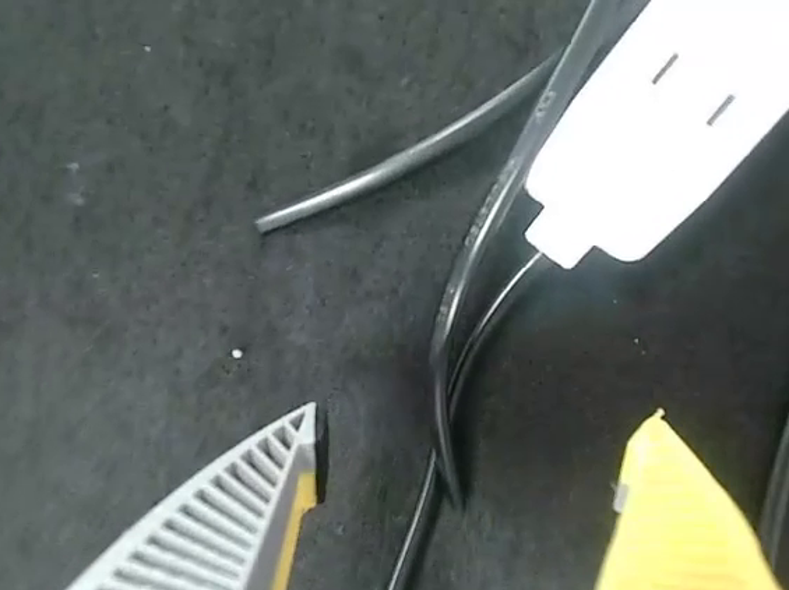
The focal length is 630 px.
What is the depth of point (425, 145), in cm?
13.8
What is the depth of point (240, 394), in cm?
15.3
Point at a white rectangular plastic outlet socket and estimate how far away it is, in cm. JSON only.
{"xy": [664, 127], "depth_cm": 11.4}
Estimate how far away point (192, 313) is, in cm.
15.2
